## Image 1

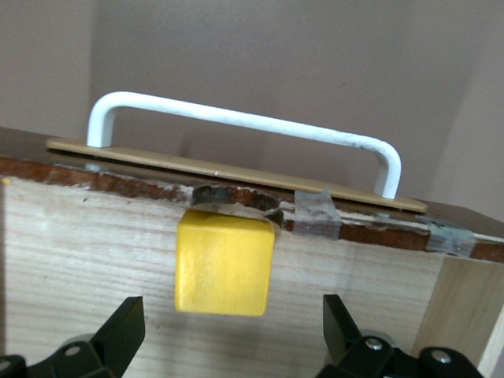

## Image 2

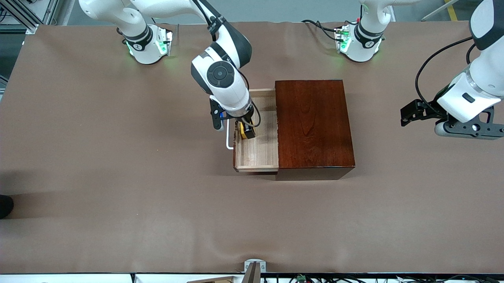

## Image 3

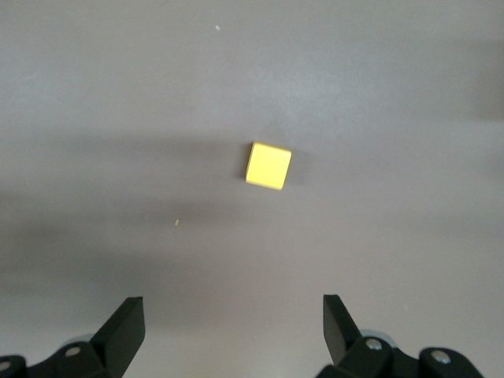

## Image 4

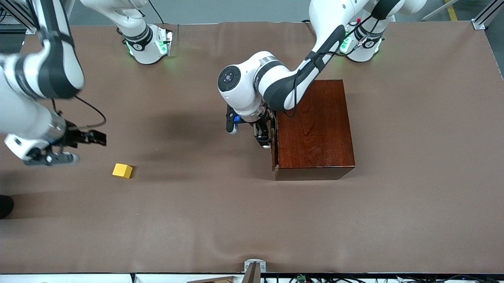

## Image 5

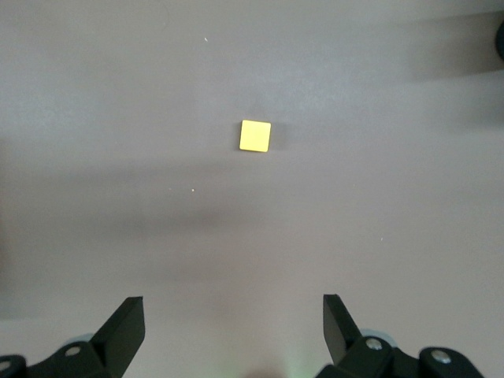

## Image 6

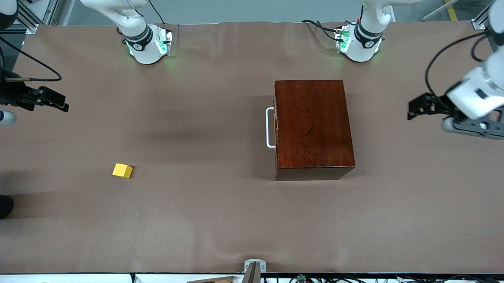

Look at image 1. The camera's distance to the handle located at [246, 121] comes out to 15.0 centimeters.
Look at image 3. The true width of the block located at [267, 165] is 5.3 centimeters.
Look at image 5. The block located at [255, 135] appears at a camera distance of 53.5 centimeters.
